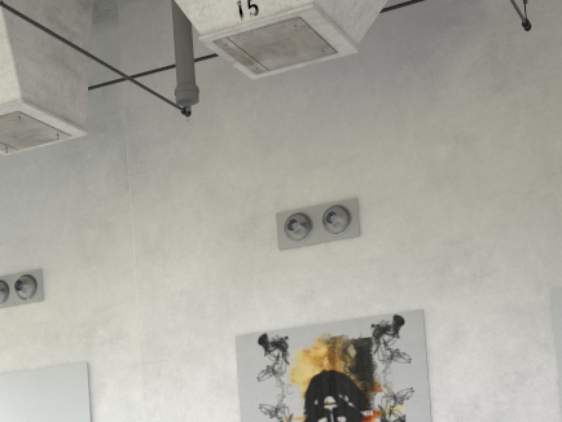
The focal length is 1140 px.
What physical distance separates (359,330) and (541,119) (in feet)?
9.85

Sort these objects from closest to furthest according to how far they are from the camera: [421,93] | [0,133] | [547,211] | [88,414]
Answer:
[0,133] < [547,211] < [421,93] < [88,414]

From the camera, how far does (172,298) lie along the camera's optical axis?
14583mm

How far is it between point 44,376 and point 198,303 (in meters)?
2.78

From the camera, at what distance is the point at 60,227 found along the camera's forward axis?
16016mm

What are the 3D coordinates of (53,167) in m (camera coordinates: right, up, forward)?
(-3.20, 0.62, 16.25)

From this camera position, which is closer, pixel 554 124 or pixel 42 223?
pixel 554 124

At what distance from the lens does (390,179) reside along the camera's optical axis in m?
13.8

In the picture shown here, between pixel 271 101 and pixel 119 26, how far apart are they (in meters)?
2.55

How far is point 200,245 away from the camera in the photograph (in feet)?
47.8

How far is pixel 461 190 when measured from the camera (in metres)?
13.4

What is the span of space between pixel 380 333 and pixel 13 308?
18.5 feet

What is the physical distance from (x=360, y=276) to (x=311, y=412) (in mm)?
1696

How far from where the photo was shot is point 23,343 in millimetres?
15893

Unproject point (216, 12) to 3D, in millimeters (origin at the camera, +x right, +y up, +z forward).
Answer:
(-591, 1724, 10642)

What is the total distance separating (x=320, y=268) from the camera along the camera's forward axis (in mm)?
13889

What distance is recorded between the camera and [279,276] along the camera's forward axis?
1407 centimetres

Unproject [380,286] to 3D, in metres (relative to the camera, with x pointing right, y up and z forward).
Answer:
(1.15, -0.89, 13.56)

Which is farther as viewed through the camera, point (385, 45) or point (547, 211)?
point (385, 45)

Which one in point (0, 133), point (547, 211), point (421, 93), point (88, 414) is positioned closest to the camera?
point (0, 133)

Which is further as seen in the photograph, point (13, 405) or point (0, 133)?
point (13, 405)

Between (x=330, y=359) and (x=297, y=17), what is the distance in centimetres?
461

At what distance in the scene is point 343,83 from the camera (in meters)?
14.3
